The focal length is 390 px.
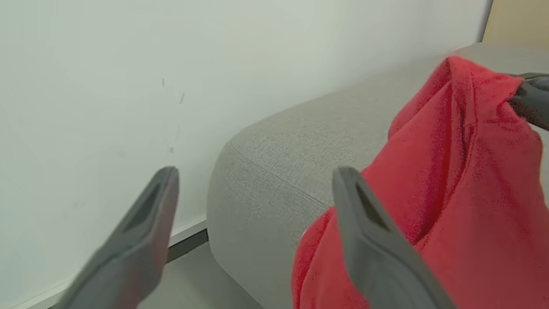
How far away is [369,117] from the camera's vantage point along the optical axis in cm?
64.0

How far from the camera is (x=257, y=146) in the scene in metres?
0.587

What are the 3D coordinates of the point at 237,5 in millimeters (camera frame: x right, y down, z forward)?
(-65, -264, 693)

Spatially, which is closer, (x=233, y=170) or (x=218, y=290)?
(x=233, y=170)

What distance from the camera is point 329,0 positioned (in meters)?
0.850

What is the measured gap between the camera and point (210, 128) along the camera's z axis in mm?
759

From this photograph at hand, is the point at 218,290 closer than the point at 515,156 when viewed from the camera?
No

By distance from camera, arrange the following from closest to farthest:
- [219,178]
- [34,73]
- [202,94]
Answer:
[34,73], [219,178], [202,94]

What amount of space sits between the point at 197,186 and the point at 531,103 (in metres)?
0.659

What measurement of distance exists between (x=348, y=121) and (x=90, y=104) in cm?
39.9

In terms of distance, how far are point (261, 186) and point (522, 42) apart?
3.277ft

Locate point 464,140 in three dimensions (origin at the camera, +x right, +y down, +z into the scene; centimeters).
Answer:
(10.3, -0.7, 21.4)

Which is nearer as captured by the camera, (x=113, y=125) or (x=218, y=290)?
(x=113, y=125)

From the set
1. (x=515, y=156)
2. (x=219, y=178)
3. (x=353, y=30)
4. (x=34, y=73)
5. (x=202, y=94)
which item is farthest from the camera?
(x=353, y=30)

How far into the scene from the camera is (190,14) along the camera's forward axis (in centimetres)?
63.5

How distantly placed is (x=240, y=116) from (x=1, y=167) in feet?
1.421

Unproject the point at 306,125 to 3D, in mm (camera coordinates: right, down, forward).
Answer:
(52, -46, 620)

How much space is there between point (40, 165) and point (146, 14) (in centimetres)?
27.7

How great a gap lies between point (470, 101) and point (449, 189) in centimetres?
4.8

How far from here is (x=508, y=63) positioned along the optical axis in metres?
0.944

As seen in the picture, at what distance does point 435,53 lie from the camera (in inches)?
50.55

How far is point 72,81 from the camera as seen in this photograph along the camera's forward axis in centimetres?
54.4

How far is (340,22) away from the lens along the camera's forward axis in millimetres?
906
